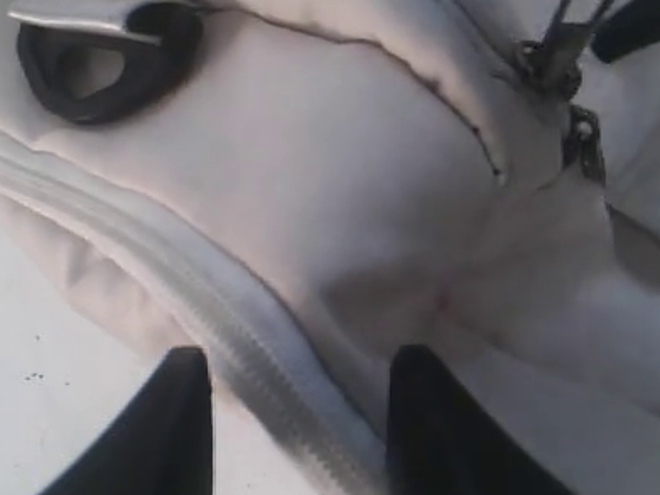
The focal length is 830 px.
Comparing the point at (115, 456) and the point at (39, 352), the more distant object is the point at (39, 352).
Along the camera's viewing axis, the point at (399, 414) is 10.7 centimetres out.
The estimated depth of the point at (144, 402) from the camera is 9.8 centimetres.
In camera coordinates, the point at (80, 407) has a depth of 35.5 centimetres.
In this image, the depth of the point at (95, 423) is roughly 35.1 centimetres.
